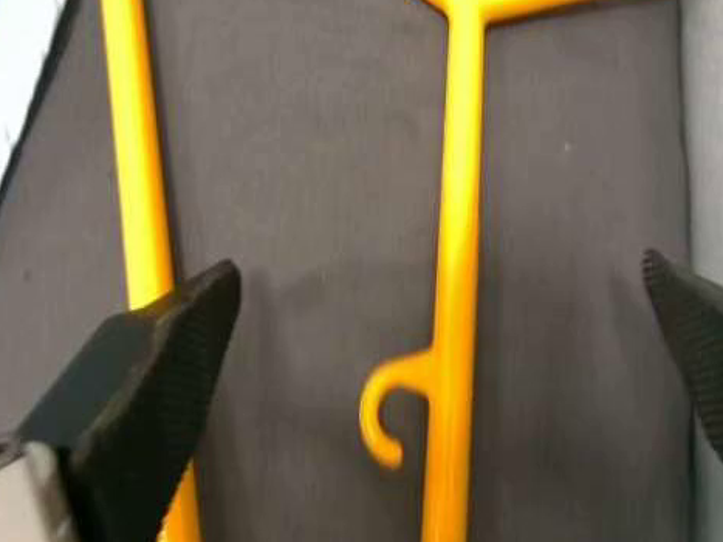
What's the spatial distance between the surface at (459, 349) and the surface at (119, 220)?
10.5 cm
How far would I have to move to get from the surface at (542, 45) to the surface at (284, 120) in a straight line?
9.0 cm
Give me the depth of the surface at (119, 220).
15.5 cm
